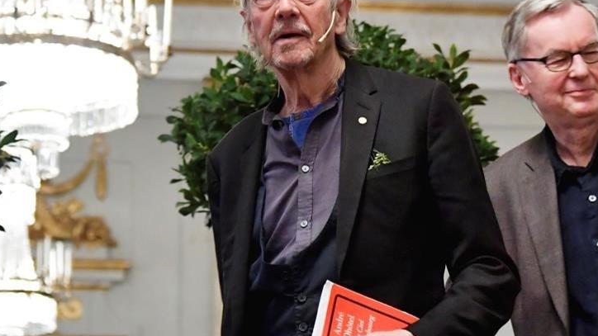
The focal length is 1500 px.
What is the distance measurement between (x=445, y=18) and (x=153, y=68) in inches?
126

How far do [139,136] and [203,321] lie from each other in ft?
3.99

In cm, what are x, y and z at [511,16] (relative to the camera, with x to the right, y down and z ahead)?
(42, -30, 295)

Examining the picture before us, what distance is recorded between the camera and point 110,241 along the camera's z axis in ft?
30.0

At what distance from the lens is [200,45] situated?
9.36m

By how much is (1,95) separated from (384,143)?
360 centimetres

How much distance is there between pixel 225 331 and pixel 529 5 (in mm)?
918

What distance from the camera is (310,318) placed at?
7.71ft

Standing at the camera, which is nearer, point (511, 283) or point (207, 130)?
point (511, 283)

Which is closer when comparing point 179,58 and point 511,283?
point 511,283

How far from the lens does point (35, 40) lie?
5742 millimetres

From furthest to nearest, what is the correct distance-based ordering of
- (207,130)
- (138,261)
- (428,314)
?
1. (138,261)
2. (207,130)
3. (428,314)

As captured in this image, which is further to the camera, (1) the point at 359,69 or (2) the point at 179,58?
(2) the point at 179,58

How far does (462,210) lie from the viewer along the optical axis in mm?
2375

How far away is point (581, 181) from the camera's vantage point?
280 centimetres

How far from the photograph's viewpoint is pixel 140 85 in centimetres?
934

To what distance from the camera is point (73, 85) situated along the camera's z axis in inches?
232

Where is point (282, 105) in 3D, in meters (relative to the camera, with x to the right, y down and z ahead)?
(-0.03, -0.11, 2.67)

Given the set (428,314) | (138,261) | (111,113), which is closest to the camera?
(428,314)

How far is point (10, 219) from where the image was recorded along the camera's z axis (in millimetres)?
6534

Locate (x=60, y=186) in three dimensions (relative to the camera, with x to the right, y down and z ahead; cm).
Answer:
(-145, 11, 918)

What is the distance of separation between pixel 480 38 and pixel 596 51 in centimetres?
670

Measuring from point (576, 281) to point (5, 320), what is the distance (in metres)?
4.51
